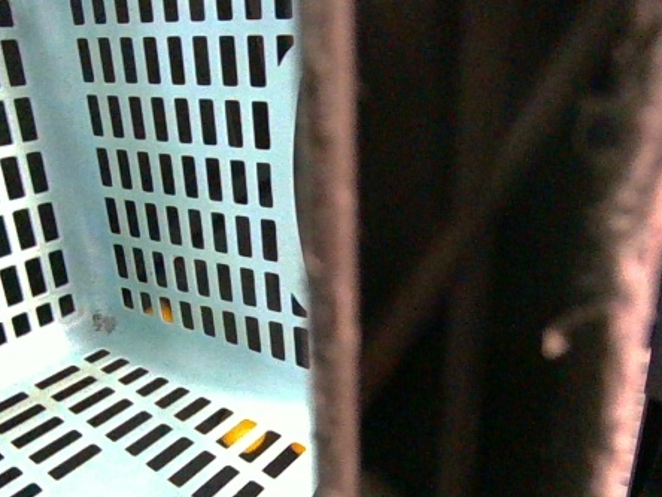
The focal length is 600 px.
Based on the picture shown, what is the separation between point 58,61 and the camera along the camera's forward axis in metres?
0.298

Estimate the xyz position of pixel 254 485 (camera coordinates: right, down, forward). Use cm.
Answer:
(-3.5, 11.0, 27.1)

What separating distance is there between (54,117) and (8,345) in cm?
12.2

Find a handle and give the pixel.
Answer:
(513,279)

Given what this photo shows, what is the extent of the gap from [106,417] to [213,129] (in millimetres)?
146

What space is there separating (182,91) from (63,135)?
78 mm

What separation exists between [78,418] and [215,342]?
75 mm

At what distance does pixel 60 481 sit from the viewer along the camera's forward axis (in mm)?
248

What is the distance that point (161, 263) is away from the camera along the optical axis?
324 millimetres

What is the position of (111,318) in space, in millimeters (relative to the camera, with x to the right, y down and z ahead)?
(-126, 40, 344)

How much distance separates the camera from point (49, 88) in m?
0.303

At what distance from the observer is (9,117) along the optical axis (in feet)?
0.976

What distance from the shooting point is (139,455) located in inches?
11.00

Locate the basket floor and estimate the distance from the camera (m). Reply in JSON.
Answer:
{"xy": [38, 488], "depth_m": 0.246}

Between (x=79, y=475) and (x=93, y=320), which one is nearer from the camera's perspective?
(x=79, y=475)

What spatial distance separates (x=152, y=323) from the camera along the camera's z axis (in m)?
0.336

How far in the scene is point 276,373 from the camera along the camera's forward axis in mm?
302
